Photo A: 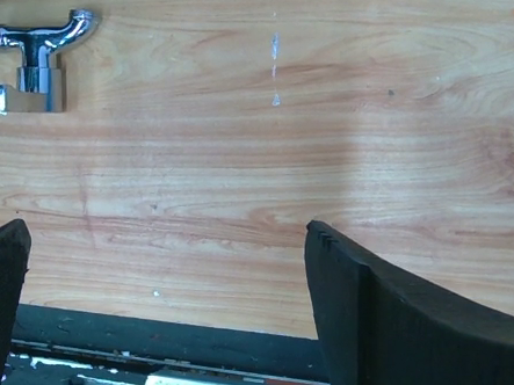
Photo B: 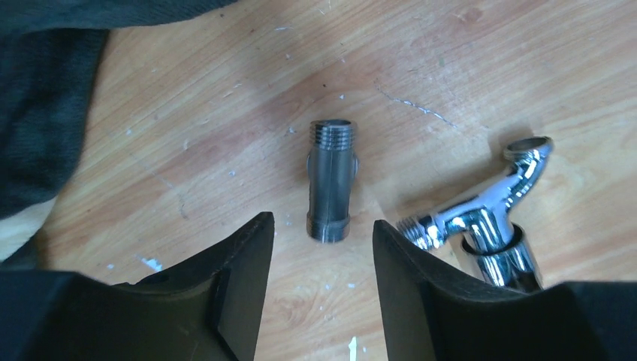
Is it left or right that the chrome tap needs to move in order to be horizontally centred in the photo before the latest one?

right

